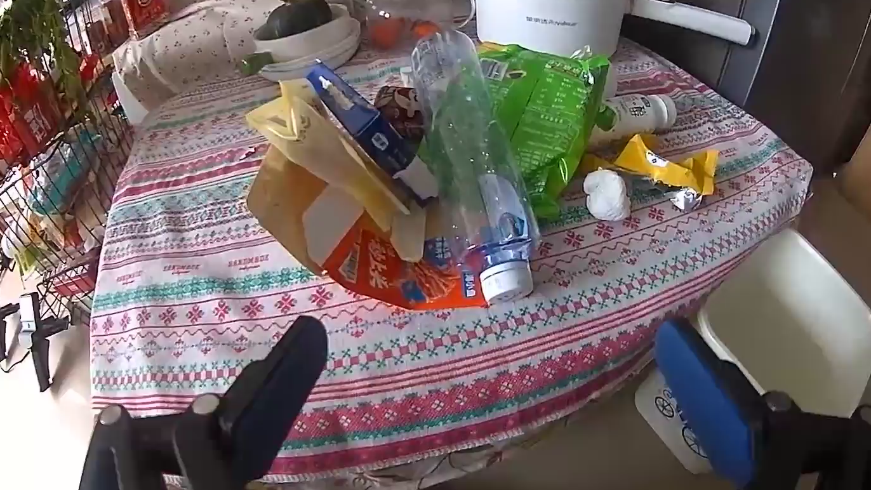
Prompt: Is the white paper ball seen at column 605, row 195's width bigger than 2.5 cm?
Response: Yes

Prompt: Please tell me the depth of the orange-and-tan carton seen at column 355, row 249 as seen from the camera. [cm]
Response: Approximately 24.5 cm

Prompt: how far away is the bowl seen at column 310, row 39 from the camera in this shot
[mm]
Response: Approximately 448 mm

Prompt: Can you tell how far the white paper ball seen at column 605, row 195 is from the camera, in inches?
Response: Approximately 12.3 in

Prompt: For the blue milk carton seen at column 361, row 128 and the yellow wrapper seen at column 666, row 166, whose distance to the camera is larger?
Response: The yellow wrapper

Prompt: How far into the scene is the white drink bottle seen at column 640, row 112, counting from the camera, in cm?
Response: Approximately 36.9 cm

